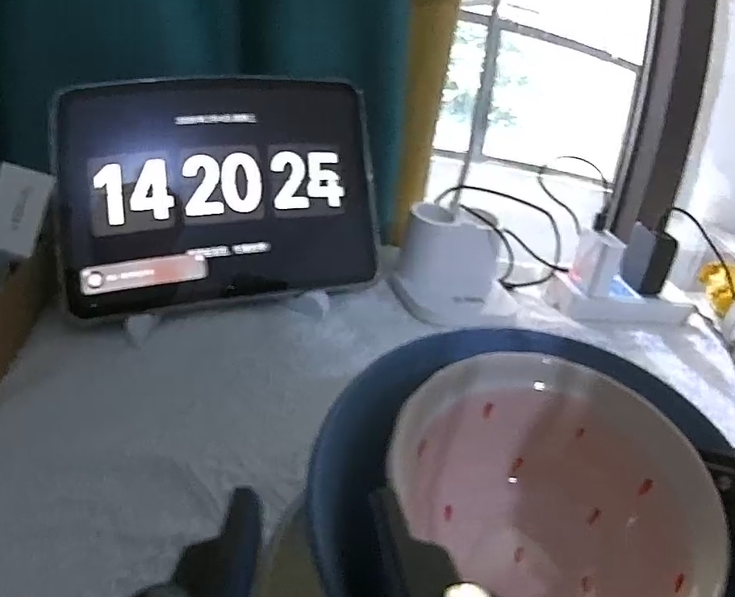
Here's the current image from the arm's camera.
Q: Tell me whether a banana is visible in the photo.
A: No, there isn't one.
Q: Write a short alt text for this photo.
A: A screen showing a clock stands on a cloth-covered table near a window, with nested dishes in front of a gripper.
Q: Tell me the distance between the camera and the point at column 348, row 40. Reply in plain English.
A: Roughly 37.3 cm.
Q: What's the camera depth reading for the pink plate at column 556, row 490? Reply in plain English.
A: 18.1 cm from the camera.
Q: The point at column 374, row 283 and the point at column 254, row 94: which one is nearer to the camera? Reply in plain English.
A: The point at column 254, row 94 sits closer.
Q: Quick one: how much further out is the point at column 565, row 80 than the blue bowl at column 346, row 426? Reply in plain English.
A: 185.7 cm more distance.
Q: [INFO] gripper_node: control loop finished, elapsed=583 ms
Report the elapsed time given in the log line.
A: The elapsed time is 583 ms.
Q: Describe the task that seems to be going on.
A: The gripper seems to be handling or stacking dishes on the table.
